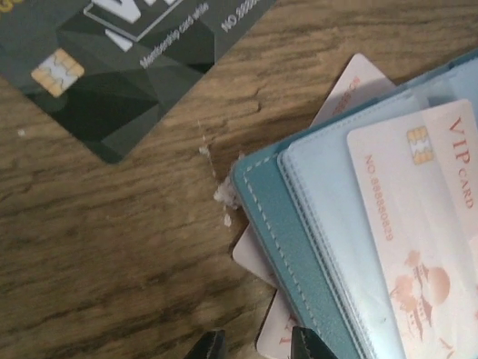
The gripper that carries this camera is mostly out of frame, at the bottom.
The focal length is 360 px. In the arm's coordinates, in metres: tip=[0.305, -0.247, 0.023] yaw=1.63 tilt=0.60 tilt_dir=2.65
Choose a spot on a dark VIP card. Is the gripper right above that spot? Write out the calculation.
Dark VIP card: pixel (105, 65)
Spot straight below the gripper: (244, 338)
Offset right in the picture: about -0.041 m
Offset up in the picture: about 0.079 m
Picture right, in the arm's axes = (cos(yaw), sin(yaw)) = (cos(1.63), sin(1.63)) = (-0.059, 0.998)
Picture up, in the arm's axes = (-sin(yaw), cos(yaw)) = (-0.998, -0.059)
Move = offset right * picture right + offset up * picture up = -0.041 * (-0.059, 0.998) + 0.079 * (-0.998, -0.059) = (-0.076, -0.046) m
Goal = tip + move = (0.305, -0.247) + (-0.076, -0.046) = (0.229, -0.293) m
Distance to move = sqrt((-0.076)^2 + (-0.046)^2) = 0.089 m
Lined up (within 0.02 m)? 0.089 >= 0.02, so no
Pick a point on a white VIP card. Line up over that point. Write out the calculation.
White VIP card: pixel (419, 163)
Spot straight below the gripper: (244, 338)
Offset right in the picture: about 0.054 m
Offset up in the picture: about 0.054 m
Picture right, in the arm's axes = (cos(yaw), sin(yaw)) = (cos(1.63), sin(1.63)) = (-0.059, 0.998)
Picture up, in the arm's axes = (-sin(yaw), cos(yaw)) = (-0.998, -0.059)
Move = offset right * picture right + offset up * picture up = 0.054 * (-0.059, 0.998) + 0.054 * (-0.998, -0.059) = (-0.057, 0.051) m
Goal = tip + move = (0.305, -0.247) + (-0.057, 0.051) = (0.248, -0.196) m
Distance to move = sqrt((-0.057)^2 + 0.051^2) = 0.076 m
Lined up to begin with (within 0.02 m)? 0.076 >= 0.02, so no
